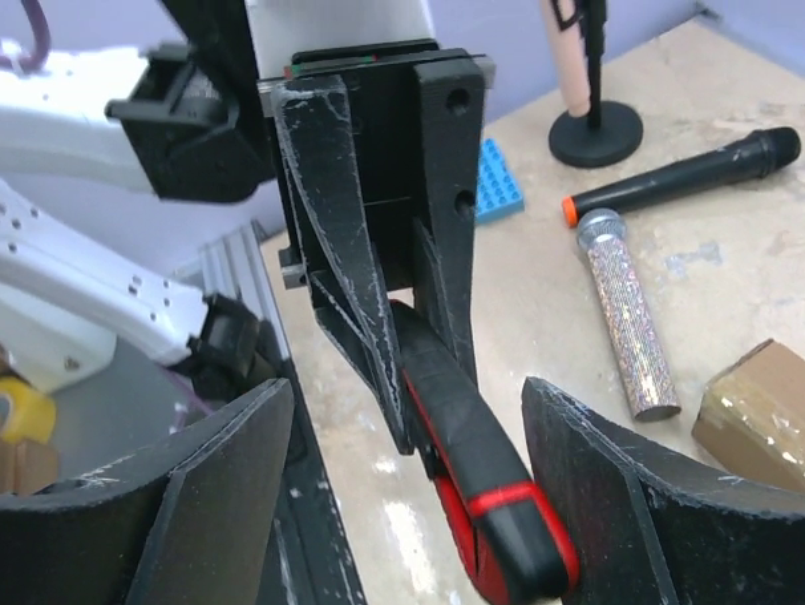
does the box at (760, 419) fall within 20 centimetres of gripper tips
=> no
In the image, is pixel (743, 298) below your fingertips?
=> no
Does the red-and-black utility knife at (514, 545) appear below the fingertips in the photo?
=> yes
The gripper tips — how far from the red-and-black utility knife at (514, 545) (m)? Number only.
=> 0.056
